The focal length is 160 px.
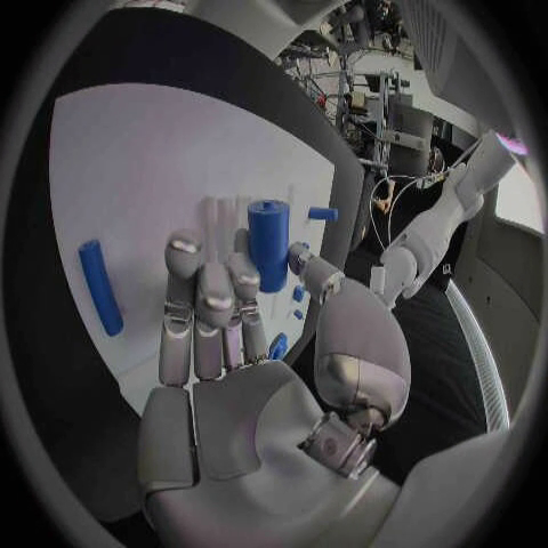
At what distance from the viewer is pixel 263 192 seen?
0.162 meters

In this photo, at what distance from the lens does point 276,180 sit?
0.565 feet

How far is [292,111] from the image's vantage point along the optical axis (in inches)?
6.18

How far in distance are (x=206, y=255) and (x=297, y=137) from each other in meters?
0.173

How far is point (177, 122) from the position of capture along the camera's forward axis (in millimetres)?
78

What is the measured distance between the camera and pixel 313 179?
234 mm

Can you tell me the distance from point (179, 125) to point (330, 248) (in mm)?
418

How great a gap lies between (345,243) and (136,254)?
0.624 metres

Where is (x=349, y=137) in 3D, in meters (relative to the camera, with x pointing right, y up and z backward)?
(0.663, 0.915, -1.014)

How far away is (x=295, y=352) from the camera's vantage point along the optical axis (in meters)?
0.483

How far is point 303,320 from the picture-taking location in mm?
414

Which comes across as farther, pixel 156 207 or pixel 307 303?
pixel 307 303

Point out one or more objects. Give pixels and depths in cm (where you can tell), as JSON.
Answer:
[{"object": "stubby blue cylinder", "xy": [270, 242]}, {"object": "longer blue peg", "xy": [99, 287]}, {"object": "small blue pin", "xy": [323, 212], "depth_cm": 22.3}]

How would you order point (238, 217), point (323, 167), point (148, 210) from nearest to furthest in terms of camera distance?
point (148, 210)
point (238, 217)
point (323, 167)

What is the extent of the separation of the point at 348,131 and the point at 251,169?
4.630 ft

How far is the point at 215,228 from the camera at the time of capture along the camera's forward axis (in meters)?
0.131

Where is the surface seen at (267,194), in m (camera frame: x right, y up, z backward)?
(-0.004, 0.071, -0.168)

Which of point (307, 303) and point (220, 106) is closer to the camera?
point (220, 106)
